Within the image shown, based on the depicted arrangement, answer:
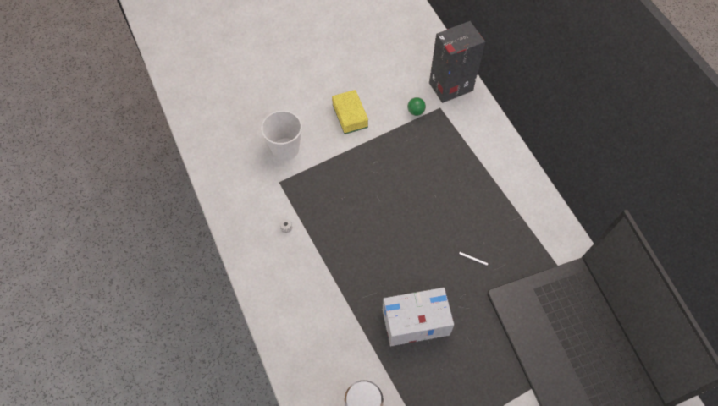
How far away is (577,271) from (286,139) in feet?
2.248

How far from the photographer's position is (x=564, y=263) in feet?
4.448

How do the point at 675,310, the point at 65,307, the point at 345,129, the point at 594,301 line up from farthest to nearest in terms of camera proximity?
the point at 65,307 → the point at 345,129 → the point at 594,301 → the point at 675,310

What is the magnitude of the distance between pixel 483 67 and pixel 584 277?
97.5cm

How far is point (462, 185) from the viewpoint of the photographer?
1.453 meters

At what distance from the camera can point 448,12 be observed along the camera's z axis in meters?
2.205

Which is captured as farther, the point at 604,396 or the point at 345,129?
the point at 345,129

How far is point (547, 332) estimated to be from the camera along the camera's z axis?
1286 mm

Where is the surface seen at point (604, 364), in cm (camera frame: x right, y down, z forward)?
(46.2, 30.4, 125.7)

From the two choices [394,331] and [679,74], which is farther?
[679,74]

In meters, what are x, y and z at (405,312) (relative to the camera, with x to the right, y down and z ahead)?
(0.087, 0.206, 1.249)

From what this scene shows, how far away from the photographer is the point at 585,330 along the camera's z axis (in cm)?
128.8

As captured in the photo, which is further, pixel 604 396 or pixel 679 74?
pixel 679 74

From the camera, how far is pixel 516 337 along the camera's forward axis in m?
1.281

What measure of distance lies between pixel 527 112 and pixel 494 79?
7.19 inches

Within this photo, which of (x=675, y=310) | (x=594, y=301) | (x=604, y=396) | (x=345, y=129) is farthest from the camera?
(x=345, y=129)

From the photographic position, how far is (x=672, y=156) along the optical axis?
4.711 ft

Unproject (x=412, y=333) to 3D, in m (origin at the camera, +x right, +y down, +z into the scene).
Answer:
(0.100, 0.243, 1.238)

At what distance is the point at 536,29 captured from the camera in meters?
1.747

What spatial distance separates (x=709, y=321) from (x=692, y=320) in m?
0.516

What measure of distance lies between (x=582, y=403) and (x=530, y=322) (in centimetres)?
17.3

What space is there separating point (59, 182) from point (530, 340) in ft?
5.886

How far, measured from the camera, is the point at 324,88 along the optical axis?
5.178 ft
